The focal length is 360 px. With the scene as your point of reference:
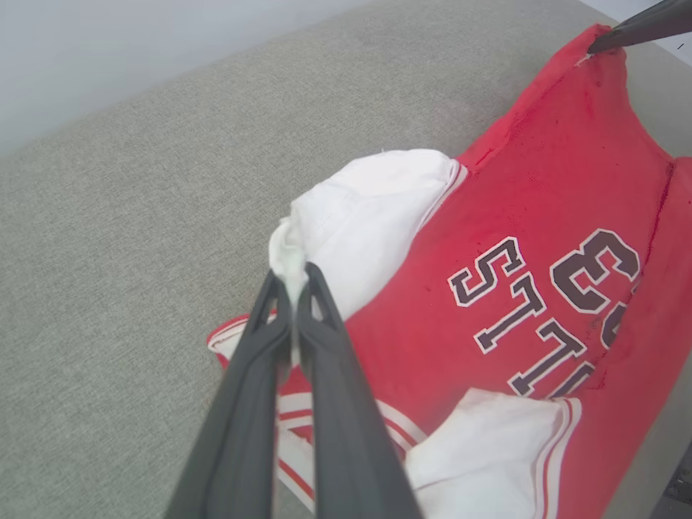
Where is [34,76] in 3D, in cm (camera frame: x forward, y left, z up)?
(37.2, 36.4, 21.5)

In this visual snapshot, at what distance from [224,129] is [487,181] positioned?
226 mm

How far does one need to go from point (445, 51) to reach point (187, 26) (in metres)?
0.34

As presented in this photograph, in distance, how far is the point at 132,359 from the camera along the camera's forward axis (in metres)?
0.21

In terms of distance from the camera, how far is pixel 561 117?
0.34 metres

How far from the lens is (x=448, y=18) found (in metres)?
0.44

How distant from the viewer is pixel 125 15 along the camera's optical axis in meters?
0.40

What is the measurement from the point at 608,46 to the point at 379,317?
32.0cm

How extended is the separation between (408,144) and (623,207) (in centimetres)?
19.1

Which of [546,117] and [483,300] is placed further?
[546,117]

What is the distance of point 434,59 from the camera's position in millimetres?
386

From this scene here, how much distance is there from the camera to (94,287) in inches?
8.86

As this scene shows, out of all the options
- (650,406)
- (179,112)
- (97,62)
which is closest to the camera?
(650,406)

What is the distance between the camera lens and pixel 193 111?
1.036 ft

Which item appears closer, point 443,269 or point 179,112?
point 443,269

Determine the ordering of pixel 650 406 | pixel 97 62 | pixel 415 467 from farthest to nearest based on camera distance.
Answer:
pixel 97 62 → pixel 650 406 → pixel 415 467

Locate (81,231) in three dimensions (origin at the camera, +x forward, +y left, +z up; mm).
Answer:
(243, 192, 20)

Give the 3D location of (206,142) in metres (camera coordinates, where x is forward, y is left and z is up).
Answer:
(0.296, 0.119, 0.101)

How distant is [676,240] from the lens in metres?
0.31

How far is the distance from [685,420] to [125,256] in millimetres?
413

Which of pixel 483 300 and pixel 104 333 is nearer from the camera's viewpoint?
pixel 104 333

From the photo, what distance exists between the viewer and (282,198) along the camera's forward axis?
274mm

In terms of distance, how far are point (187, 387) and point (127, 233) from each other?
121mm
